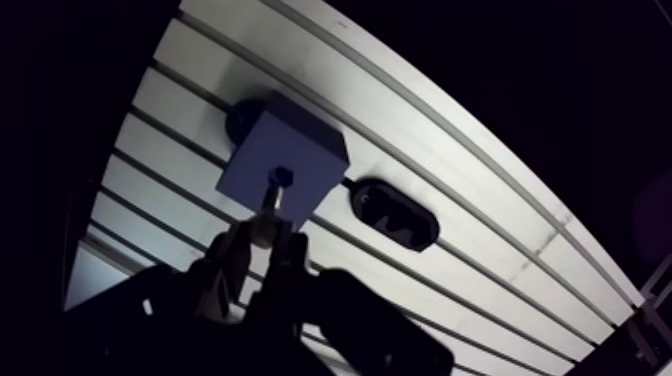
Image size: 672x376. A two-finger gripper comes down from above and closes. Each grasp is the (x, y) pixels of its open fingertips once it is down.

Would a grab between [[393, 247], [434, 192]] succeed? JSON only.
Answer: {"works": true}

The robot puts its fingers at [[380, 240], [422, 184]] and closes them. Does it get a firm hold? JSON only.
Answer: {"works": true}

